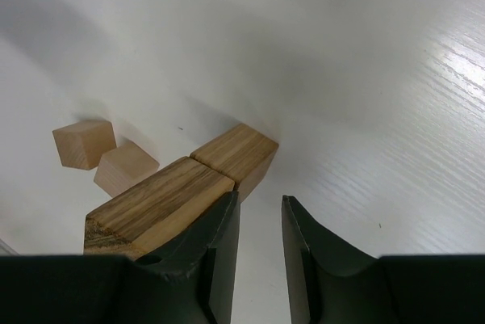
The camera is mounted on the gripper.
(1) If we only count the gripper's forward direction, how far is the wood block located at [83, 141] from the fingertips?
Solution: 0.078 m
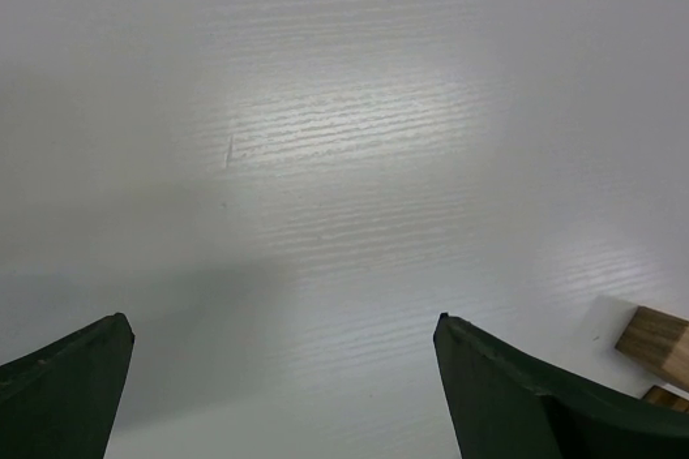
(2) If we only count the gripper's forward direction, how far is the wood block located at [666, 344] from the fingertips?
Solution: 0.058 m
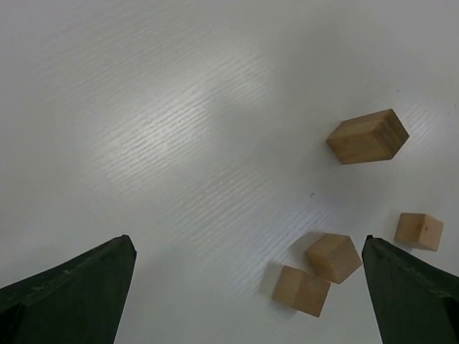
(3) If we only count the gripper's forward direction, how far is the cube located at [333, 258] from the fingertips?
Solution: 0.083 m
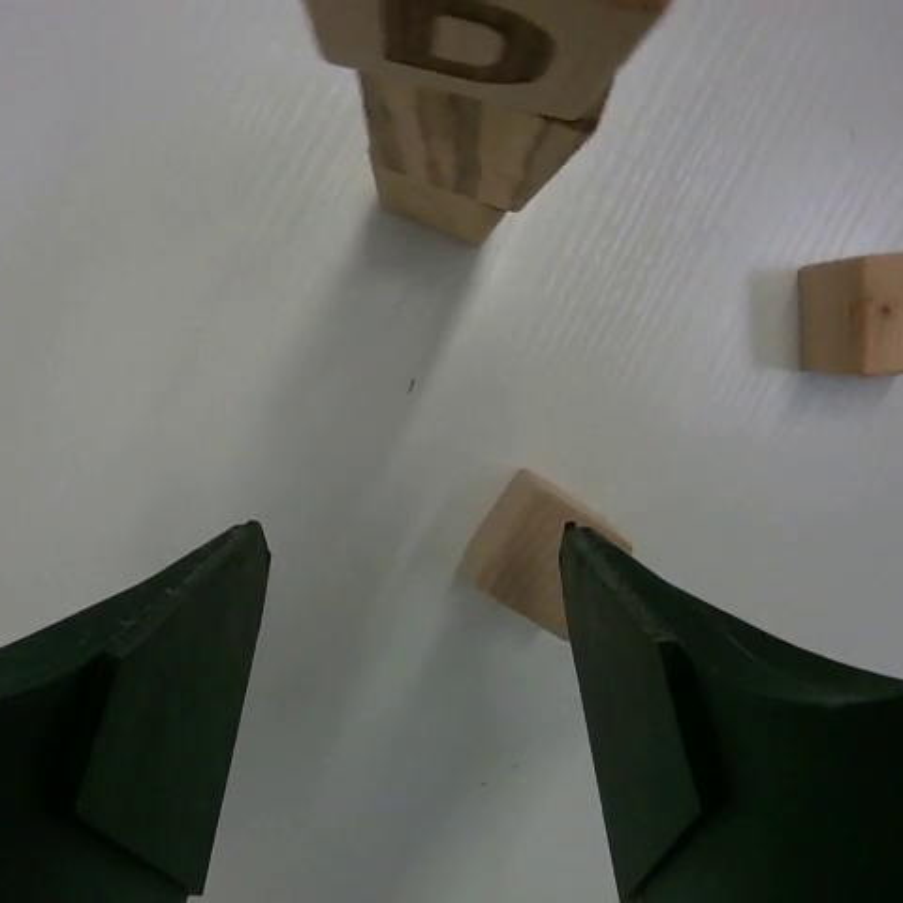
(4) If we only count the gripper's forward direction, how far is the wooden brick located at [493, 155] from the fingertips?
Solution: 0.018 m
